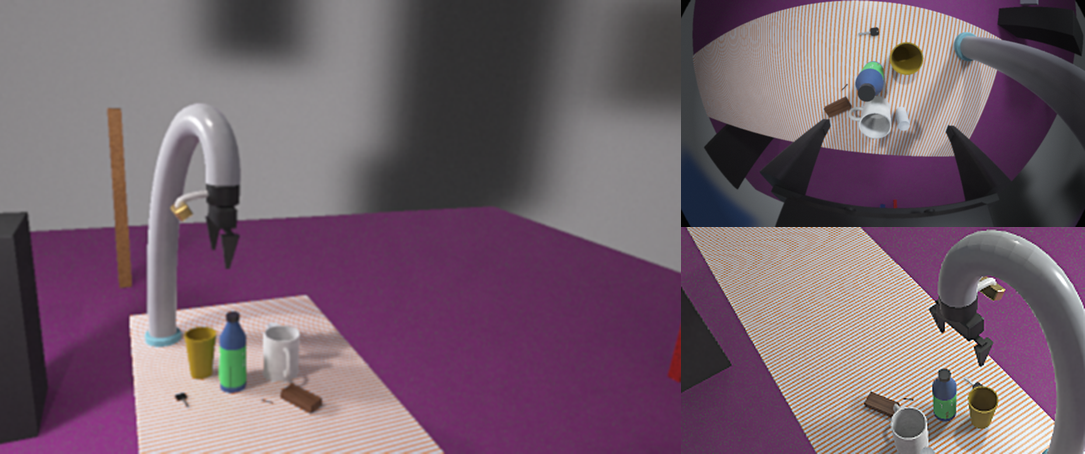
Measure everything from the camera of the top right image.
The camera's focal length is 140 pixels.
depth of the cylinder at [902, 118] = 380 millimeters
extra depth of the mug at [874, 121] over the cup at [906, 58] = 84 millimeters
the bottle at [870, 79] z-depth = 248 millimeters
